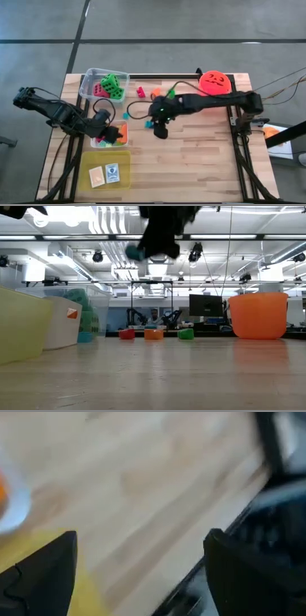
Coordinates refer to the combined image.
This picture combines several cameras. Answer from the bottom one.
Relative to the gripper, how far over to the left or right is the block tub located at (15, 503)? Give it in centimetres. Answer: left: 10.3
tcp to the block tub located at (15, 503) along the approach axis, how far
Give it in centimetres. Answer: 13.9
